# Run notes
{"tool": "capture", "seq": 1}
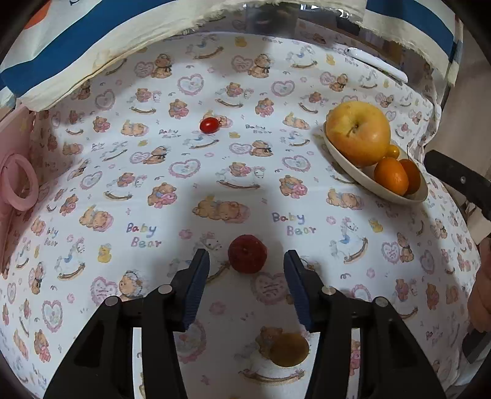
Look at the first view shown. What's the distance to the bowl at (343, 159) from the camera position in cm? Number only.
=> 18.8
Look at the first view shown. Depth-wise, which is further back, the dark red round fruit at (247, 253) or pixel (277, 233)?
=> pixel (277, 233)
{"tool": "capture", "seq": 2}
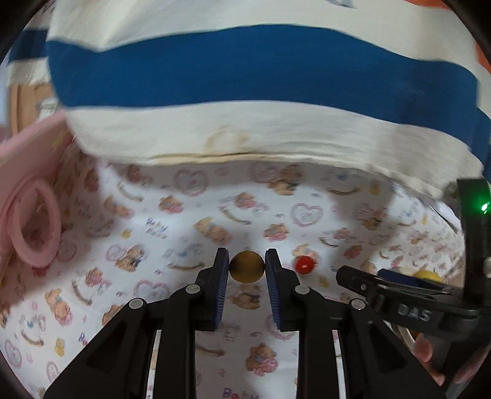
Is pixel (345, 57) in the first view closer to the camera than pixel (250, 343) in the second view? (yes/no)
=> No.
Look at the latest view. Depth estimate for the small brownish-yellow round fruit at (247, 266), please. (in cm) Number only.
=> 12.1
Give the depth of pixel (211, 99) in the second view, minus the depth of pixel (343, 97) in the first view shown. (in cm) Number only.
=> -14.5
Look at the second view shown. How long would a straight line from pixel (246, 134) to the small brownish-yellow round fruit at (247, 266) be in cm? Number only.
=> 8.8
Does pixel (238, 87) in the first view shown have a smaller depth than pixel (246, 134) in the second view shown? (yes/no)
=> No.
